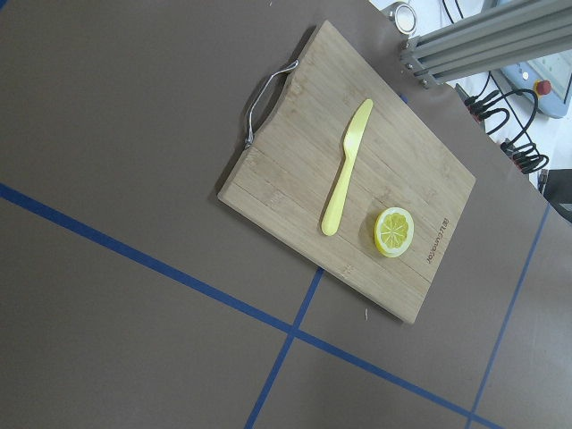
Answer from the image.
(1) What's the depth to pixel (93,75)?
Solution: 36.8 centimetres
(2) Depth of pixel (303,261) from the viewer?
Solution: 49.3 centimetres
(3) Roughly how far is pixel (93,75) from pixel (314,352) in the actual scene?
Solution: 38.2 centimetres
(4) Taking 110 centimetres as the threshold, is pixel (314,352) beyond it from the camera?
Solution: nope
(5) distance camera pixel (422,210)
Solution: 57.0 centimetres
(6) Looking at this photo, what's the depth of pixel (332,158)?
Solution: 48.7 centimetres
